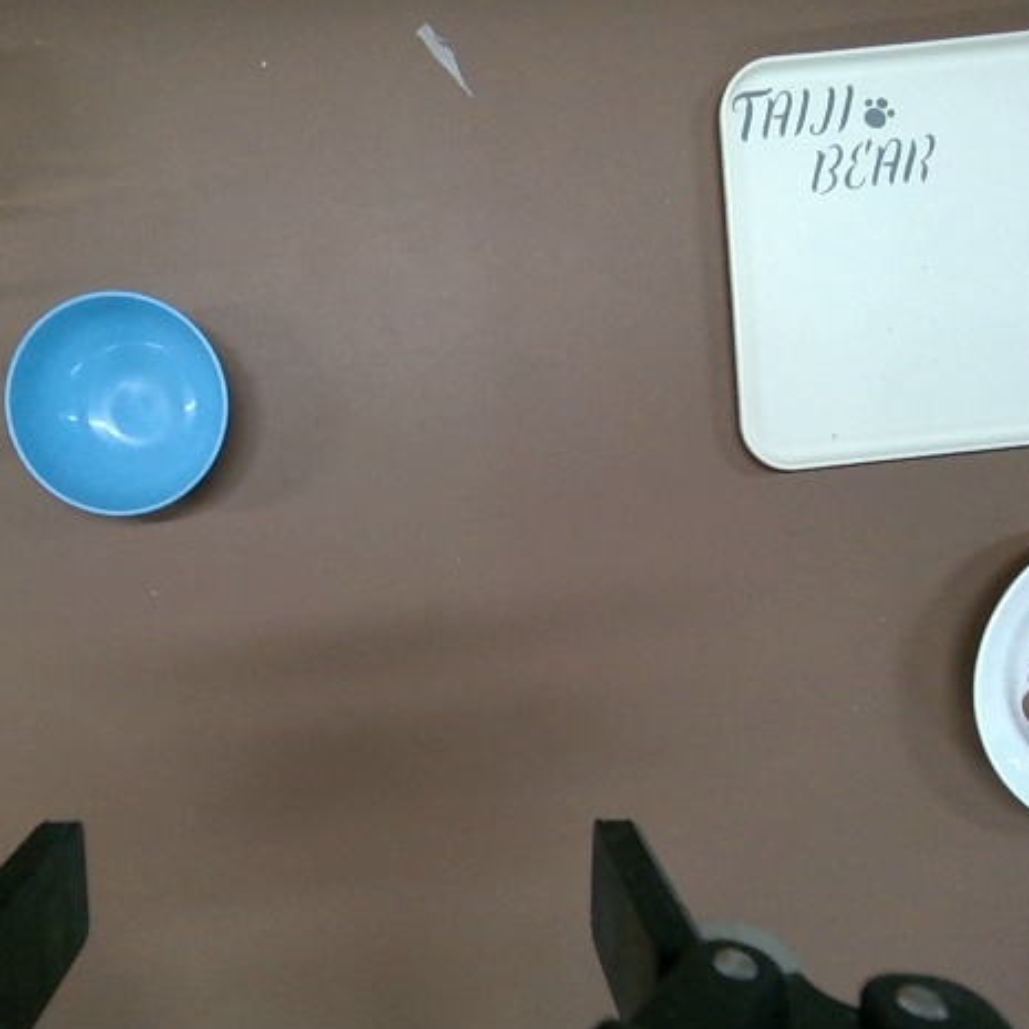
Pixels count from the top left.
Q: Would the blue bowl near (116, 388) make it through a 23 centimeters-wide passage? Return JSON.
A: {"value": true}
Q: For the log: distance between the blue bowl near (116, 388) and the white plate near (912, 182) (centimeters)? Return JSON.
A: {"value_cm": 53.8}
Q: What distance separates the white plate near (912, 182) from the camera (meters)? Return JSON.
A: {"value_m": 0.558}
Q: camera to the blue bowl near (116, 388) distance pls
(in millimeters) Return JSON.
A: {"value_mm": 554}
